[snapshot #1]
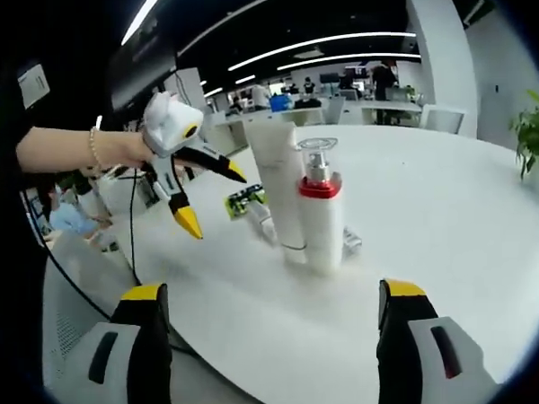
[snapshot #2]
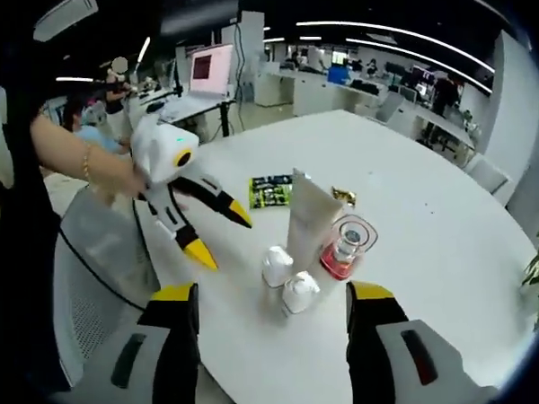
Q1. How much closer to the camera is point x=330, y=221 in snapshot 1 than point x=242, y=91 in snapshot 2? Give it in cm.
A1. 364.0 cm

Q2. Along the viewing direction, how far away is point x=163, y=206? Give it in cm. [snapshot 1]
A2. 57.4 cm

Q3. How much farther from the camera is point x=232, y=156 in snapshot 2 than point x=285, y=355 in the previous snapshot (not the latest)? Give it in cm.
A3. 43.2 cm

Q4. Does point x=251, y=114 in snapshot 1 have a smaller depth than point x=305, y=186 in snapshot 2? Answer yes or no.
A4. No

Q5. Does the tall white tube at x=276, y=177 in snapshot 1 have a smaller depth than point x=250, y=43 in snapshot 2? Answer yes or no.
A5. Yes

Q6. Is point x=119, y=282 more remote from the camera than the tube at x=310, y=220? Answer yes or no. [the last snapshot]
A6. Yes

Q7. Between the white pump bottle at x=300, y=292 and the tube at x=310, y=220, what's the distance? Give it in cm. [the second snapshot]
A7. 6.8 cm

